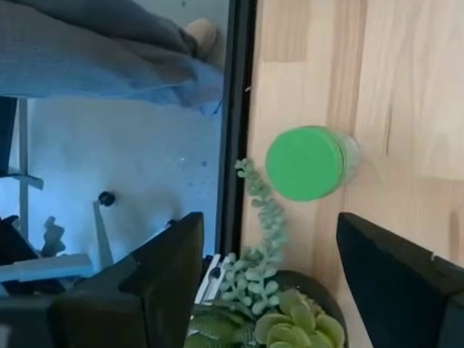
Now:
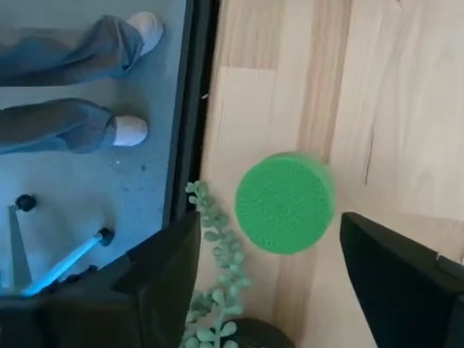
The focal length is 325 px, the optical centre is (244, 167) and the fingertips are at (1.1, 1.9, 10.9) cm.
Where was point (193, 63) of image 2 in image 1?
[237, 61]
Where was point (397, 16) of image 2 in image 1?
[408, 3]
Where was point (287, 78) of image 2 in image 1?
[314, 66]
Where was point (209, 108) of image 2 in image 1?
[251, 99]
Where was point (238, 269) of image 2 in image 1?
[278, 229]
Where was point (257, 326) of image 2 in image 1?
[296, 276]
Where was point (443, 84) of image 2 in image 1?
[453, 59]
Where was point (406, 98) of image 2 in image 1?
[420, 75]
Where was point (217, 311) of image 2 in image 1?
[262, 260]
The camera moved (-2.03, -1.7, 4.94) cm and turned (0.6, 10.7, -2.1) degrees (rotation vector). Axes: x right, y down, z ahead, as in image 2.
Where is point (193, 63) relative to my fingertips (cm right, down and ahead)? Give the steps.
Same point in image 1: (237, 61)
Lens distortion: small
Corrected for the turn = (237, 61) rotated by (-0.6, -10.7, 2.1) degrees = (179, 61)
Disparity in x = 179 - 193 = -14 px
Pixels from centre = 179 - 244 = -65 px
Depth = (focal length * move right - pixels from centre * move ahead) / disparity = (325 * (-2.03) - (-65) * 4.94) / (-14) = (-659.75 - (-321.1)) / (-14) = -338.65 / (-14) = 24.2 cm
Right of the camera = (x - centre x) * depth / focal length = (193 - 244) * 24.2 / 325 = -3.8 cm
Down from the camera = (y - centre y) * depth / focal length = (63 - 167) * 24.2 / 325 = -7.7 cm
Offset = (right, down, depth) - fingertips = (-3.8, -7.7, 24.2) - (1.1, 1.9, 10.9) = (-4.9, -9.6, 13.3) cm
If I closed now, would that point be between the fingertips? no
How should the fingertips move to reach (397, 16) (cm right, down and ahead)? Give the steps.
Same point in image 1: (408, 3)
Lens distortion: small
Corrected for the turn = (408, 3) rotated by (-0.6, -10.7, 2.1) degrees = (342, 23)
Disparity in x = 342 - 397 = -55 px
Pixels from centre = 342 - 244 = 98 px
Depth = (focal length * move right - pixels from centre * move ahead) / disparity = (325 * (-2.03) - 98 * 4.94) / (-55) = (-659.75 - 484.12) / (-55) = -1143.87 / (-55) = 20.8 cm
Right of the camera: about 9.9 cm
Down from the camera: about -9.7 cm
Offset = (right, down, depth) - fingertips = (9.9, -9.7, 20.8) - (1.1, 1.9, 10.9) = (8.8, -11.6, 9.9) cm
If I closed now, would that point be between the fingertips? no
